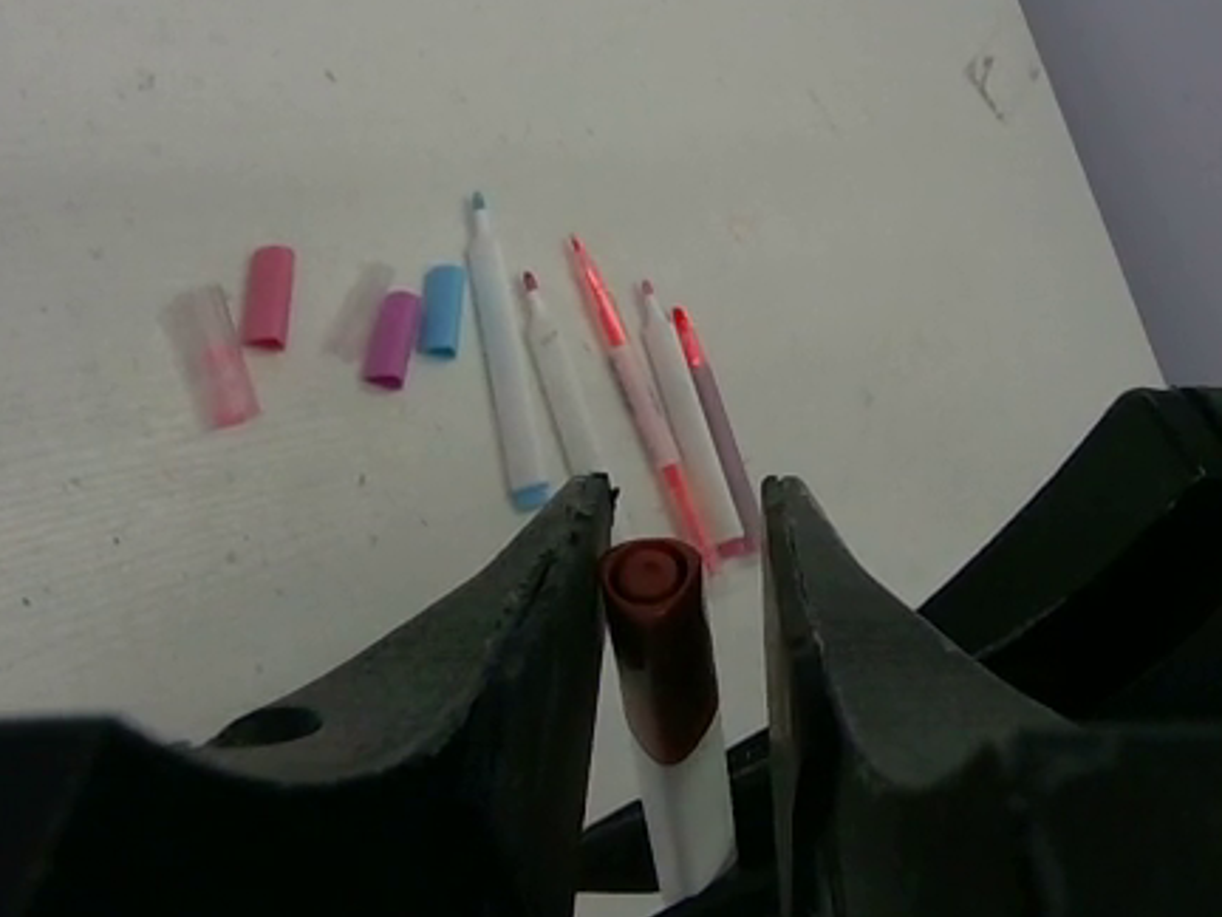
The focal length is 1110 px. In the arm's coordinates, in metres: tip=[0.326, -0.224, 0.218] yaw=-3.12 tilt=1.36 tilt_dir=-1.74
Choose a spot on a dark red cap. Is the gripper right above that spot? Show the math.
Dark red cap: at (654, 624)
Where the gripper would land: (206, 660)
Error right in the picture ≈ -0.019 m (measured in the arm's xy plane; from this camera angle, the point appears right of the landing spot)
Error up in the picture ≈ -0.022 m (measured in the arm's xy plane; from this camera angle, the point appears above the landing spot)
Picture right, in the arm's axes = (cos(yaw), sin(yaw)) = (cos(-3.12), sin(-3.12)) = (-1.000, -0.022)
Picture up, in the arm's axes = (-sin(yaw), cos(yaw)) = (0.022, -1.000)
Move = error right × picture right + error up × picture up = -0.019 × (-1.000, -0.022) + (-0.022) × (0.022, -1.000) = (0.019, 0.022) m
Goal = tip + move = (0.326, -0.224) + (0.019, 0.022) = (0.345, -0.202) m
Length of the move = √(0.019² + 0.022²) = 0.029 m
Lined up (within 0.02 m)? 0.029 ≥ 0.02, so no
